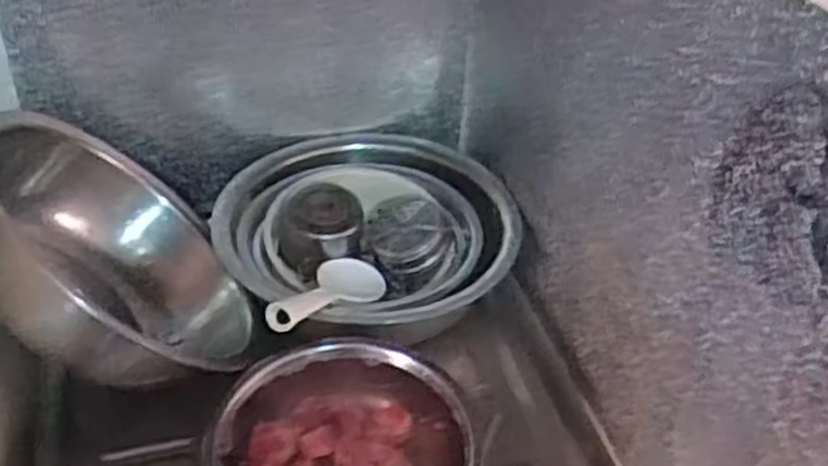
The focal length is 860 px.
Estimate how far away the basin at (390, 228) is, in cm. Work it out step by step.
Edge pixels: (209, 218), (520, 246)
Actual span: about 35.5 cm
Span in pixels = sqrt((520 - 209)^2 + (246 - 218)^2) = 312 px
Distance from the camera = focal length * actual span / span in pixels = 860 * 35.5 / 312 = 97.9 cm
